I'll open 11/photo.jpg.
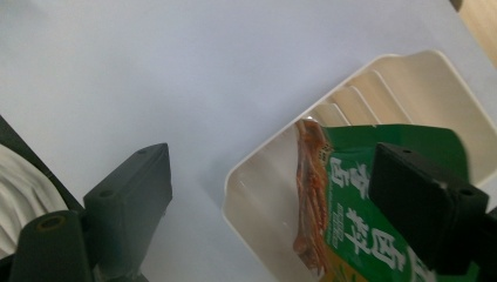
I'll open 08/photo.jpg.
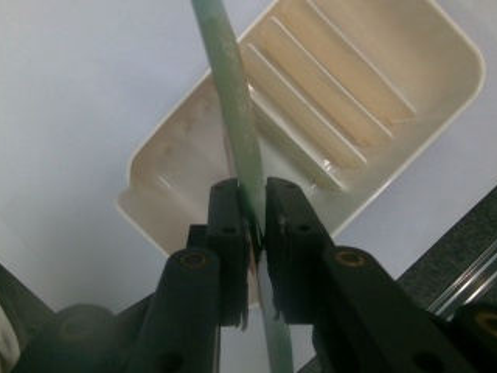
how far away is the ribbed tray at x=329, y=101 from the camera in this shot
Approximately 0.288 meters.
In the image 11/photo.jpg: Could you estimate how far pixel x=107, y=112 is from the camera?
Depth: 0.306 meters.
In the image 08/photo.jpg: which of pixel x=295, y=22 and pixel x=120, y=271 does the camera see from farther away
It would be pixel x=120, y=271.
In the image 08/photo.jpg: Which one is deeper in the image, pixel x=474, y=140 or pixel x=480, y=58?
Pixel x=474, y=140 is more distant.
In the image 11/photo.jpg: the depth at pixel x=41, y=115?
Depth: 0.308 meters.
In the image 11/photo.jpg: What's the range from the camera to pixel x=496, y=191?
0.317 meters, roughly.
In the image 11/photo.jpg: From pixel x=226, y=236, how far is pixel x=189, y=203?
Roughly 0.063 meters in a straight line.
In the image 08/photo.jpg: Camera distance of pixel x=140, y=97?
About 0.301 meters.
